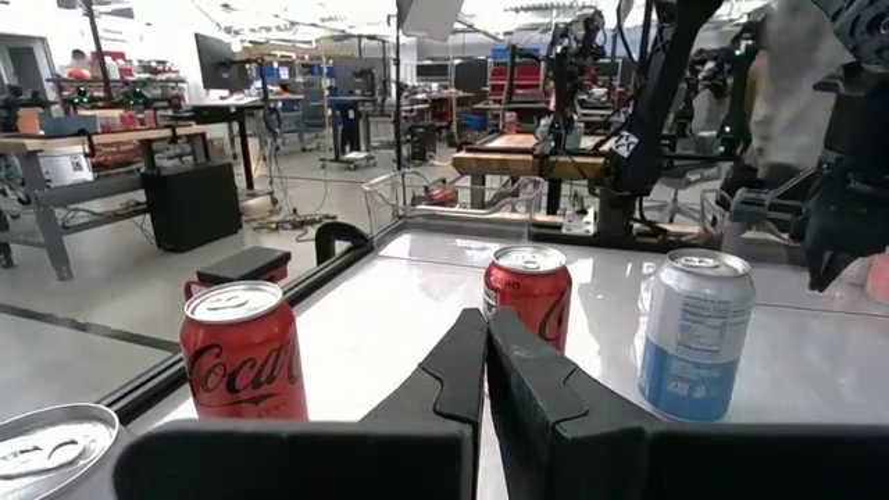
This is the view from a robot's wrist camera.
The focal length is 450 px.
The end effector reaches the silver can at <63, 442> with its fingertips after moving 15.0 cm to the left, 6.4 cm down and 3.2 cm forward.
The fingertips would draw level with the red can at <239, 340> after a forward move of 12.3 cm.
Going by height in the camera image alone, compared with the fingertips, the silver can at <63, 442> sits lower.
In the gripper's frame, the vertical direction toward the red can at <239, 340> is down.
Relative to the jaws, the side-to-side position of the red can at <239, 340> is 12.7 cm to the left.
